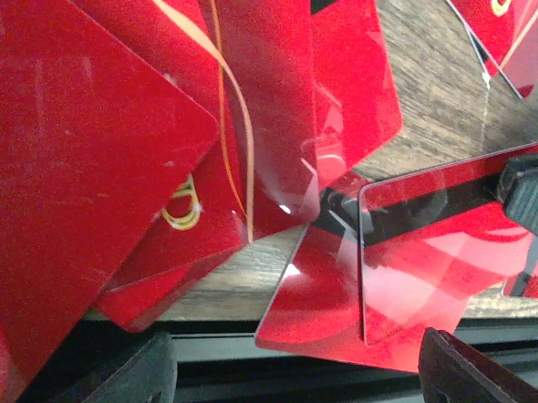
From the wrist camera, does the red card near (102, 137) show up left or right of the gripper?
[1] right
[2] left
[2]
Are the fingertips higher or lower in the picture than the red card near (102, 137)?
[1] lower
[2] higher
[1]
